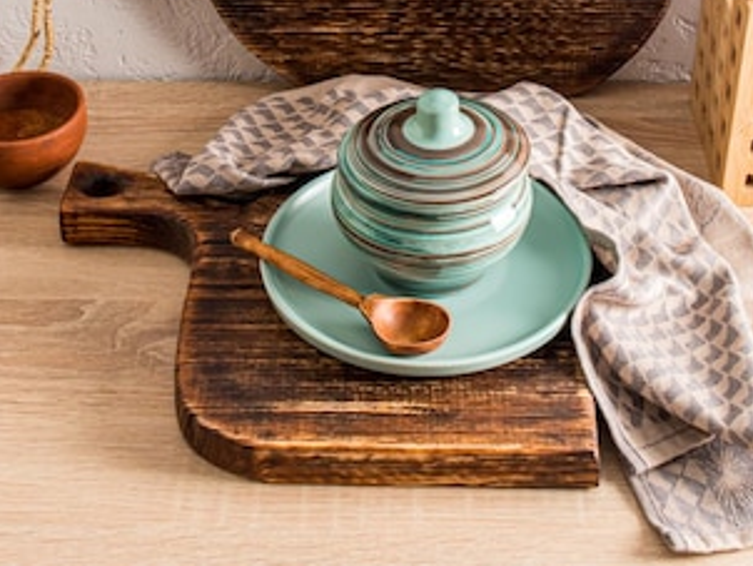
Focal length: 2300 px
Find the depth of the checkered linen towel located at (657, 322). (in feet) Leave out the unit.

4.1

